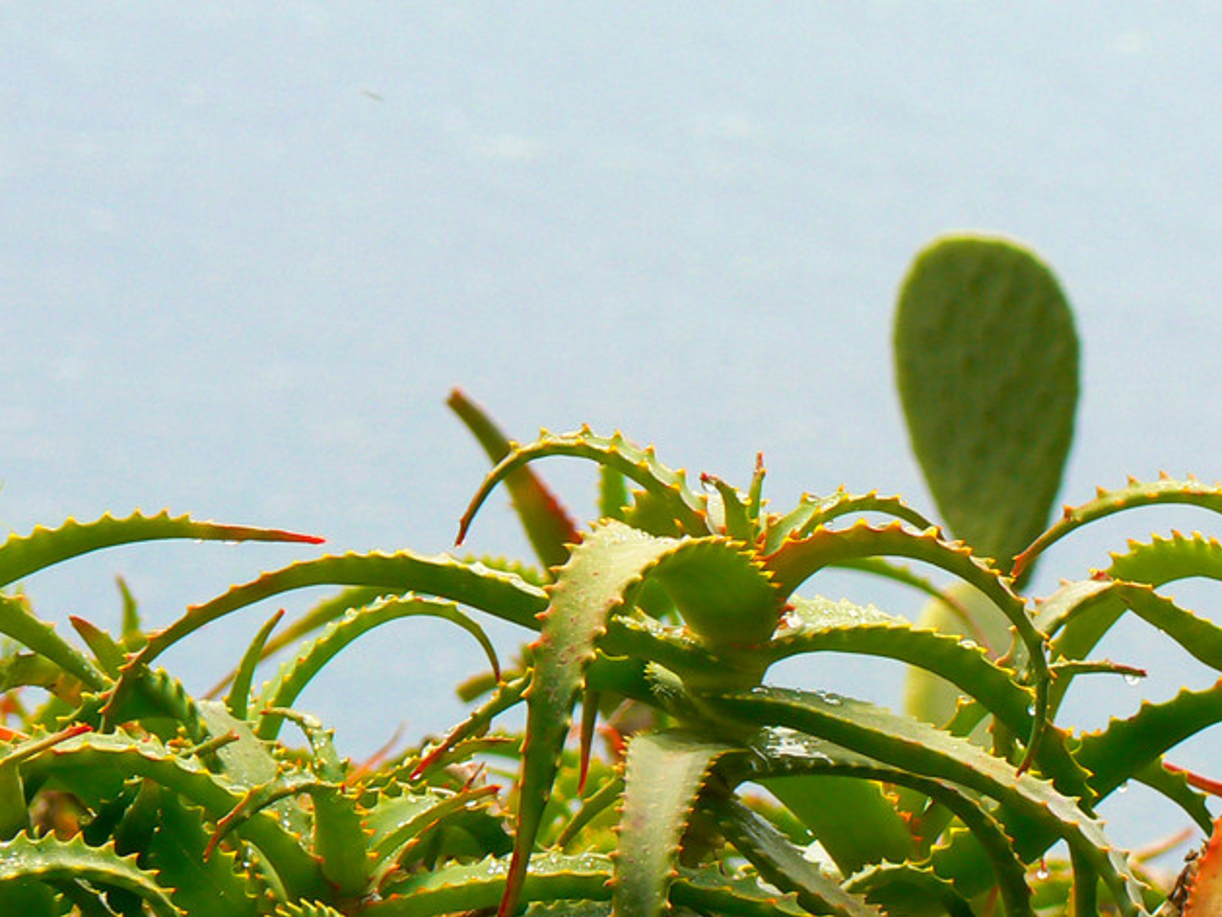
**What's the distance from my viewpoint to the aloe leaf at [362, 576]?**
2.23 m

